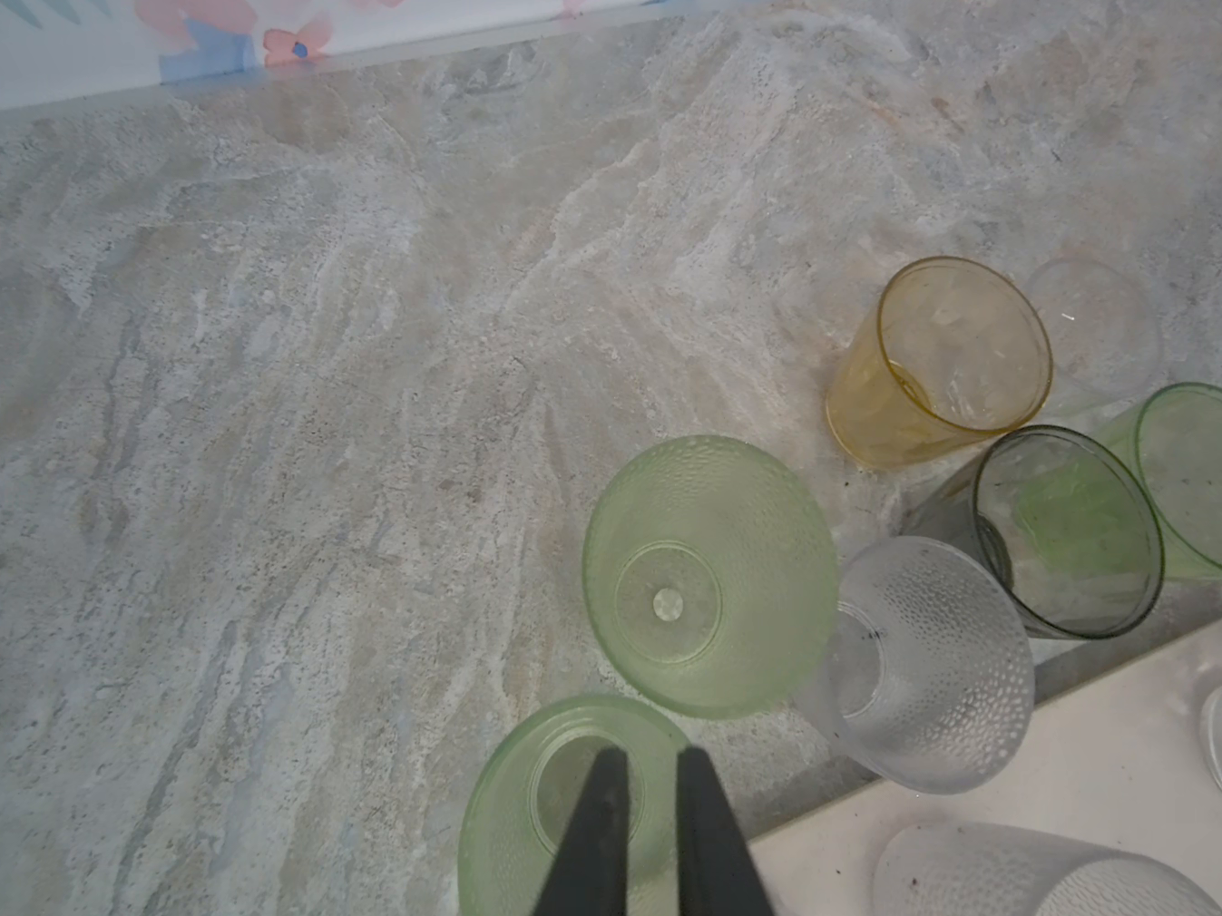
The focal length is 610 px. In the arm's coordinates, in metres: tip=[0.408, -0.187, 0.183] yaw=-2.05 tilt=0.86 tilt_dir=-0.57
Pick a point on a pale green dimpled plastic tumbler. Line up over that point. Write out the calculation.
Pale green dimpled plastic tumbler: at (681, 628)
Spot straight below the gripper: (609, 729)
Error right in the picture: about 0.030 m
Error up in the picture: about 0.037 m
Picture right, in the arm's axes = (cos(yaw), sin(yaw)) = (cos(-2.05), sin(-2.05)) = (-0.461, -0.887)
Picture up, in the arm's axes = (-sin(yaw), cos(yaw)) = (0.887, -0.461)
Move = error right * picture right + error up * picture up = 0.030 * (-0.461, -0.887) + 0.037 * (0.887, -0.461) = (0.019, -0.044) m
Goal = tip + move = (0.408, -0.187) + (0.019, -0.044) = (0.427, -0.231) m
Distance to move = sqrt(0.019^2 + (-0.044)^2) = 0.048 m
Lined up to begin with (within 0.02 m)? 0.048 >= 0.02, so no
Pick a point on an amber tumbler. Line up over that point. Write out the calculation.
Amber tumbler: at (893, 394)
Spot straight below the gripper: (609, 729)
Error right in the picture: about 0.106 m
Error up in the picture: about 0.113 m
Picture right, in the arm's axes = (cos(yaw), sin(yaw)) = (cos(-2.05), sin(-2.05)) = (-0.461, -0.887)
Picture up, in the arm's axes = (-sin(yaw), cos(yaw)) = (0.887, -0.461)
Move = error right * picture right + error up * picture up = 0.106 * (-0.461, -0.887) + 0.113 * (0.887, -0.461) = (0.051, -0.146) m
Goal = tip + move = (0.408, -0.187) + (0.051, -0.146) = (0.459, -0.333) m
Distance to move = sqrt(0.051^2 + (-0.146)^2) = 0.155 m
Lined up to begin with (within 0.02 m)? 0.155 >= 0.02, so no
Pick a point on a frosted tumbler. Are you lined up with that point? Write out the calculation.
Frosted tumbler: at (977, 889)
Spot straight below the gripper: (609, 729)
Error right in the picture: about 0.107 m
Error up in the picture: about -0.039 m
Picture right, in the arm's axes = (cos(yaw), sin(yaw)) = (cos(-2.05), sin(-2.05)) = (-0.461, -0.887)
Picture up, in the arm's axes = (-sin(yaw), cos(yaw)) = (0.887, -0.461)
Move = error right * picture right + error up * picture up = 0.107 * (-0.461, -0.887) + (-0.039) * (0.887, -0.461) = (-0.084, -0.077) m
Goal = tip + move = (0.408, -0.187) + (-0.084, -0.077) = (0.324, -0.264) m
Distance to move = sqrt((-0.084)^2 + (-0.077)^2) = 0.114 m
Lined up (within 0.02 m)? 0.114 >= 0.02, so no
